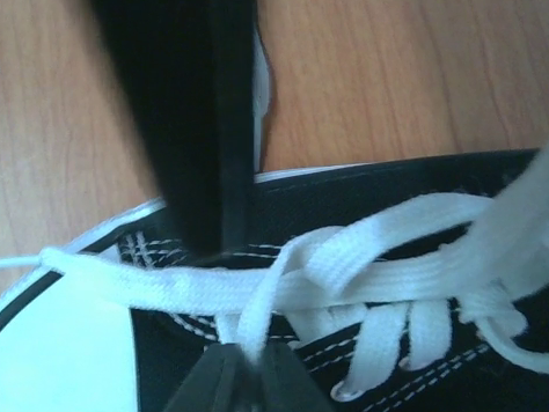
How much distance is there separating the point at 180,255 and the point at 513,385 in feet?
0.276

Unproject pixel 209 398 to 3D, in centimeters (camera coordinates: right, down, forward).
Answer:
(-0.9, 2.8, 6.5)

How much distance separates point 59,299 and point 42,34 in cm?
10.8

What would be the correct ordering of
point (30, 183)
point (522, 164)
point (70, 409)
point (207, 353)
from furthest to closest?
point (30, 183), point (522, 164), point (70, 409), point (207, 353)

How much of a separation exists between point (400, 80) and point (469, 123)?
0.090 feet

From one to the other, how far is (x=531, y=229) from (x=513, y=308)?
0.060 ft

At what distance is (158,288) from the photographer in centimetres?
10.2

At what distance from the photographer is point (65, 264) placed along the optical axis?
0.113 meters

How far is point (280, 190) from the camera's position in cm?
12.7

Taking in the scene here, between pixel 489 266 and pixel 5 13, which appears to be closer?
pixel 489 266

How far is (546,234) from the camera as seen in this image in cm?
7.7

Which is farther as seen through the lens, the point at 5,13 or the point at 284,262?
the point at 5,13

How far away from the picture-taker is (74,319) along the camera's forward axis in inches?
4.29

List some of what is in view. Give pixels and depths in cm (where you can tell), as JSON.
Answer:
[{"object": "toe cap", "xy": [45, 392], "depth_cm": 10.3}, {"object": "white lace strand", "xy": [271, 294]}]

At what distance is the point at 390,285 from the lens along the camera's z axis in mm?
92

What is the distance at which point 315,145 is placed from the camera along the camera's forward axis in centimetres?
15.7

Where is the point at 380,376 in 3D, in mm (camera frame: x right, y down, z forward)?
(22, 35, 95)

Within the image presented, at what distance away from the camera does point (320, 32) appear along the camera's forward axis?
0.165 meters
